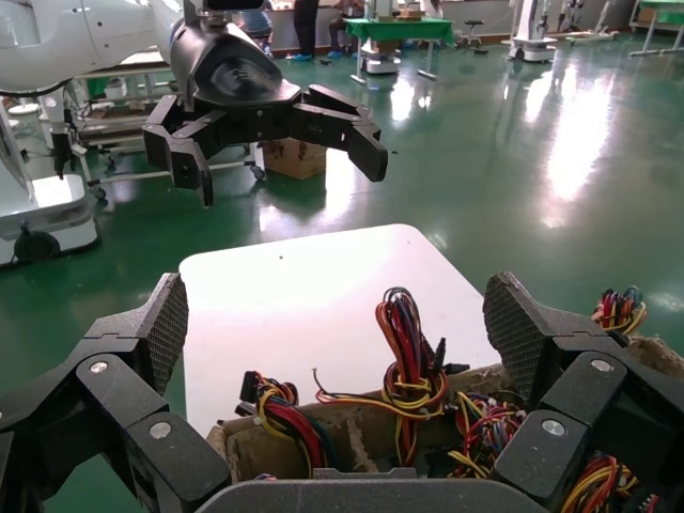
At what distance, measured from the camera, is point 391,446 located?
39.2 cm

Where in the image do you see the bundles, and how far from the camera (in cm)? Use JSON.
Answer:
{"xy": [408, 363], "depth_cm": 34.8}

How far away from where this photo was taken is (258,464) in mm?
362

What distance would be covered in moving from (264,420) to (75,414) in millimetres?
265

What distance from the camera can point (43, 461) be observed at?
0.085 meters

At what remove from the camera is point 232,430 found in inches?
13.94

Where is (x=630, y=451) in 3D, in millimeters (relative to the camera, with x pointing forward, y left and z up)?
(99, -58, -40)

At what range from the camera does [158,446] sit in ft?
0.247

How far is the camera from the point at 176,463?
7.2cm

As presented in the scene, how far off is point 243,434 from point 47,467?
0.284 m

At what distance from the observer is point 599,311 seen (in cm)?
44.9

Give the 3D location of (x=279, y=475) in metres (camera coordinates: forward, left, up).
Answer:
(0.371, 0.051, -0.177)

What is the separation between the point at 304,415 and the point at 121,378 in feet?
0.913

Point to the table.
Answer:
(316, 289)

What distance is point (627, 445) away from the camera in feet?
0.323

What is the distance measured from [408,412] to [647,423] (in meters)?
0.266
